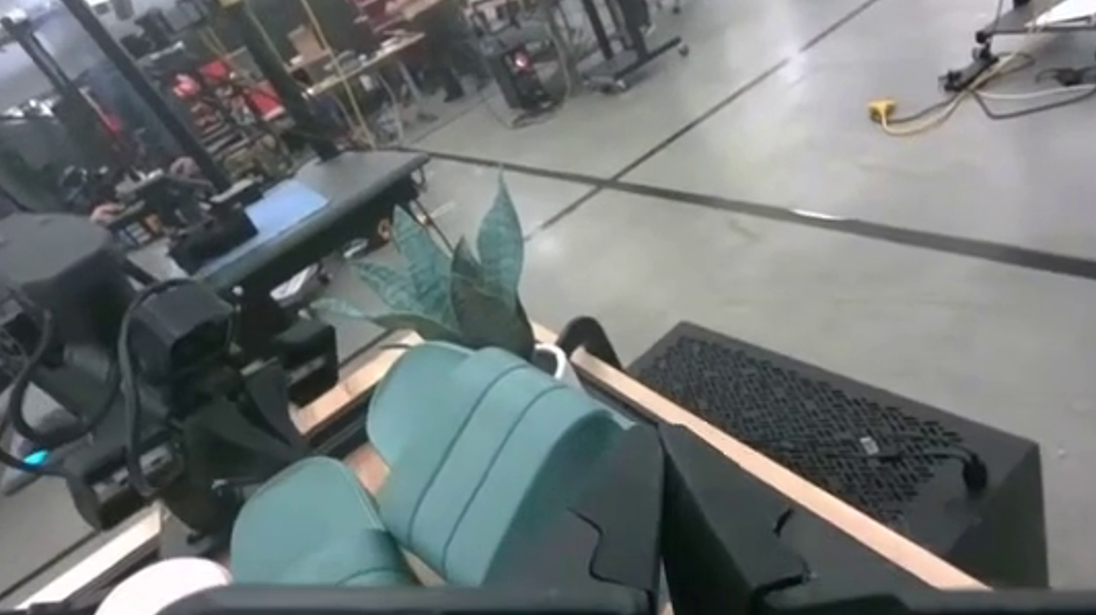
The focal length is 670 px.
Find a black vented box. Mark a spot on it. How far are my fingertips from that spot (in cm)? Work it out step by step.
Where the fingertips would meet: pixel (657, 447), depth ≈ 10.9 cm
Black vented box: pixel (837, 445), depth ≈ 83.0 cm
Forward = object depth - fingertip depth = 83.0 - 10.9 = 72.1 cm
Right of the fingertips ≈ 29.4 cm
Down from the fingertips ≈ 12.0 cm
Distance = sqrt(forward^2 + right^2 + down^2) = sqrt(72.1^2 + 29.4^2 + 12.0^2) = 78.8 cm
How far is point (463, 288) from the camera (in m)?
0.53
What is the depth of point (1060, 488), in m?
1.27
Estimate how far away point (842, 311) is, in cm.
193.7
